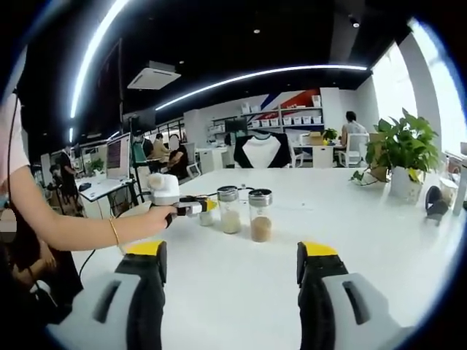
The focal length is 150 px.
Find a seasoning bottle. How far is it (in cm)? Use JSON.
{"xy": [260, 198], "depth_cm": 32.2}
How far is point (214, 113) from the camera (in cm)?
549.5
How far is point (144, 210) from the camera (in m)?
0.589
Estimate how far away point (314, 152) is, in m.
2.397
